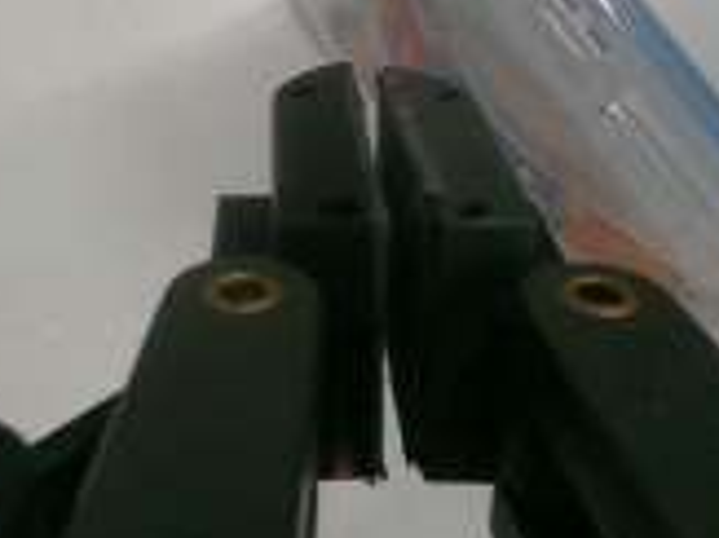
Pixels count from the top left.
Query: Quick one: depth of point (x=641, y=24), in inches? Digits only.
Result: 5
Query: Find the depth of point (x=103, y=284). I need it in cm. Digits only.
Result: 16
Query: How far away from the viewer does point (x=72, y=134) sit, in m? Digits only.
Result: 0.16
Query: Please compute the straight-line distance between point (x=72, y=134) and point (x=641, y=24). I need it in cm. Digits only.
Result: 10
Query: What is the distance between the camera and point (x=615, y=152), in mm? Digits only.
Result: 141
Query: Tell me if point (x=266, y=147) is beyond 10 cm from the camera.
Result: yes
